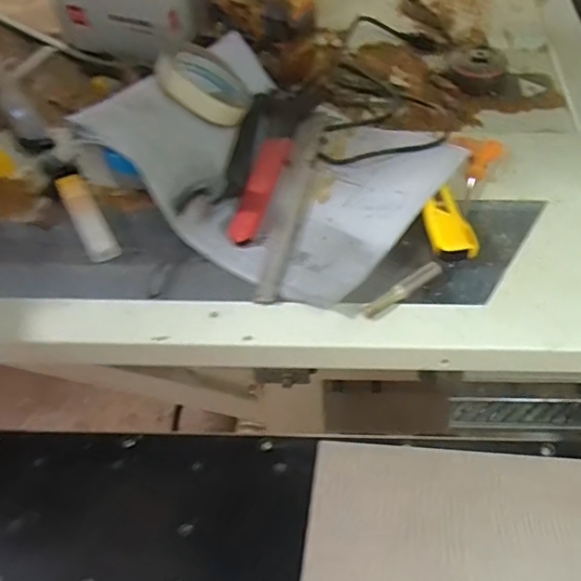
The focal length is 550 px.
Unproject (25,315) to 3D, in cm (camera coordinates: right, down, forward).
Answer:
(-19.8, 2.1, 44.3)

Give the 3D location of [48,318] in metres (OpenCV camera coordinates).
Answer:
(-0.179, 0.023, 0.438)

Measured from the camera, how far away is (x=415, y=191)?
1.539ft

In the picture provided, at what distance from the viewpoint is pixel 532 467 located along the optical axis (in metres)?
0.429

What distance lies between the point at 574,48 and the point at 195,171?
462 millimetres

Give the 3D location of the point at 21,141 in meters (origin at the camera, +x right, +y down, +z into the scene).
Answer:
(-0.249, -0.137, 0.569)

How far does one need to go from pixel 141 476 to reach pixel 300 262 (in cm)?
23.3

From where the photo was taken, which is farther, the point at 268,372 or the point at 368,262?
the point at 268,372

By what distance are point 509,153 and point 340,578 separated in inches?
15.81

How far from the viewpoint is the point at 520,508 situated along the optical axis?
413 mm

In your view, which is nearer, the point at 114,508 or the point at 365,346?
the point at 365,346

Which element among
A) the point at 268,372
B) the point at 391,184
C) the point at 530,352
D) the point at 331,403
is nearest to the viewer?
the point at 530,352

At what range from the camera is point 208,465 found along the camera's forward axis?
1.576ft

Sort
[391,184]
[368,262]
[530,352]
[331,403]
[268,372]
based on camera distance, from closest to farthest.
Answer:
1. [530,352]
2. [368,262]
3. [391,184]
4. [268,372]
5. [331,403]

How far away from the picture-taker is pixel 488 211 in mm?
464

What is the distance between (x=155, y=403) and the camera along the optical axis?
5.468 feet

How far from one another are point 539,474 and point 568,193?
24.5 cm

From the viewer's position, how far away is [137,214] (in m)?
0.497

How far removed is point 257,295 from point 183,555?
0.710 ft

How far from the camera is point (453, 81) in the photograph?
1.979 feet

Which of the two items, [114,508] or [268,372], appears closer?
[114,508]

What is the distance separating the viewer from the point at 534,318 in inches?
15.35

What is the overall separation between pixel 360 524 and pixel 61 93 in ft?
1.727
